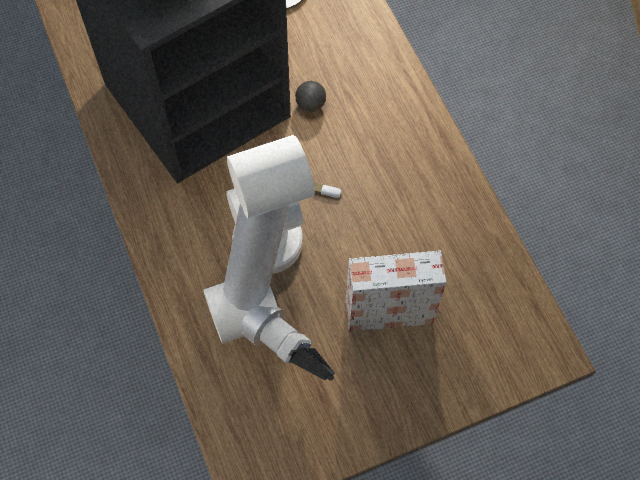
How far off is the ball located at (310,96) from the box located at (394,290)?
=> 1.8 feet
From the camera's viewpoint, is the box located at (394,290) closer in than the ball located at (310,96)?
=> yes
Please tell me the depth of the spot at (254,104) as seen from the camera.
=> 6.8 feet
I'd like the distance from the camera to the spot at (218,318).
=> 5.7 feet
Find the depth of the spot at (10,60).
=> 10.2 feet
What's the range from the camera to the spot at (278,84)?
=> 6.5 feet
Of the spot at (51,358) and the spot at (285,348), which one is farther from the camera?
=> the spot at (51,358)
how far apart the spot at (254,104) and the spot at (51,358)
=> 3.5 feet
